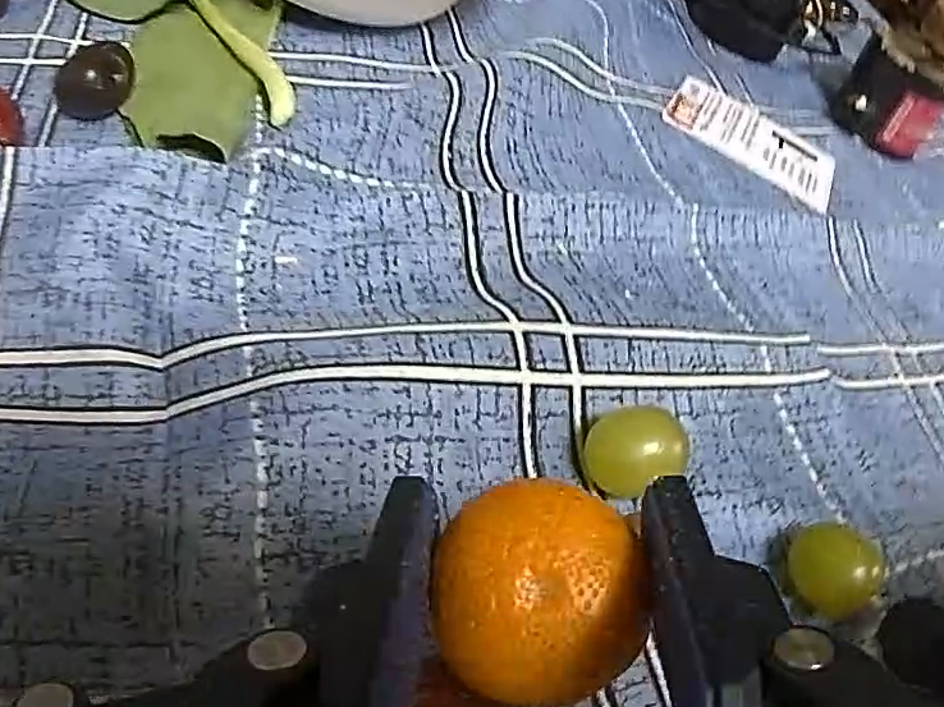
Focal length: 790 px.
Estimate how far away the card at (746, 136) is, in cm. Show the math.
Actual size ≈ 8.6 cm
Edges: (673, 93), (831, 187)
Apparent size = √((831 - 673)² + (187 - 93)²) = 184 px
Distance = focal length · actual size / apparent size = 790 · 8.6 / 184 = 36.9 cm
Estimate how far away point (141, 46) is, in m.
0.24
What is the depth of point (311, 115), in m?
0.25
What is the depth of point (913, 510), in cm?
22.5
